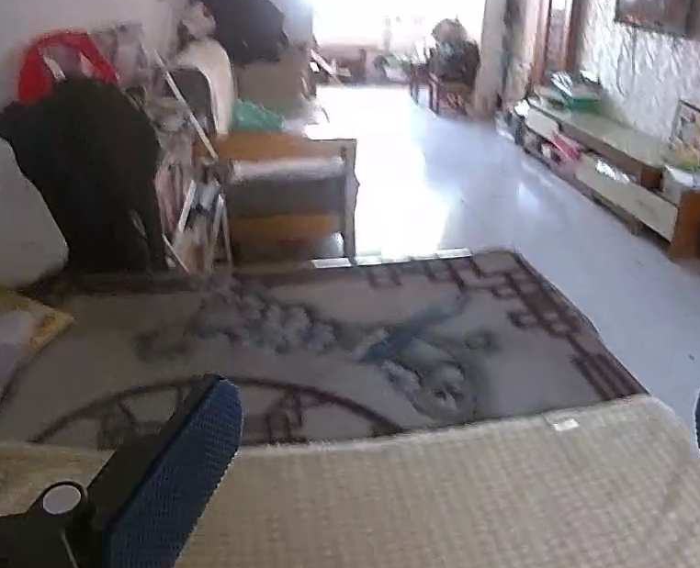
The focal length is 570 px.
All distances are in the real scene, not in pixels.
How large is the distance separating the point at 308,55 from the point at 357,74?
7.216 feet

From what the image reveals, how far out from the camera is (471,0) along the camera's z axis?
4.834 m

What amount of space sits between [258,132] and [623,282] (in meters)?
1.661

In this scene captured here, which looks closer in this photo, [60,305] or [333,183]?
[60,305]

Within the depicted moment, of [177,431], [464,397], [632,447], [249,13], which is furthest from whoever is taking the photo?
[249,13]

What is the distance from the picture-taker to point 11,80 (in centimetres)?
93.1

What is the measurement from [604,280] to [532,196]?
102.1 centimetres

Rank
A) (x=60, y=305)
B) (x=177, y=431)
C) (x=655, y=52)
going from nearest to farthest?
(x=177, y=431)
(x=60, y=305)
(x=655, y=52)

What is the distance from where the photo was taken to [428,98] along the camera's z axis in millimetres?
5074

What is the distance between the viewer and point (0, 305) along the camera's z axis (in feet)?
2.226

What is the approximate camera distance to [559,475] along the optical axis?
0.456 meters

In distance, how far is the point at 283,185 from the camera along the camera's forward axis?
2140 mm

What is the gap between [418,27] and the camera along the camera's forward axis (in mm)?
5207

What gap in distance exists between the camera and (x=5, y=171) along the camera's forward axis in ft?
2.416

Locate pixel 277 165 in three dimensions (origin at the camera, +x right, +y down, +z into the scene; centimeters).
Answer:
(-28.4, -44.5, 213.3)

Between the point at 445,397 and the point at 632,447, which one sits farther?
the point at 445,397

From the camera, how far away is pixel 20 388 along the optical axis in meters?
0.555

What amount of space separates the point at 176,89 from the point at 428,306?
1.539 metres

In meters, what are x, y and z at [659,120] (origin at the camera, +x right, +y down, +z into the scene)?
(1.808, -0.959, 2.883)

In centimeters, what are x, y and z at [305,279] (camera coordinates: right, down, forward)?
(-6.1, -0.6, 77.8)

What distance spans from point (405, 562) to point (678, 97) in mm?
3162

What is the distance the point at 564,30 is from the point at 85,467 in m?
4.266

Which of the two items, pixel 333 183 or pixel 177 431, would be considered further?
pixel 333 183
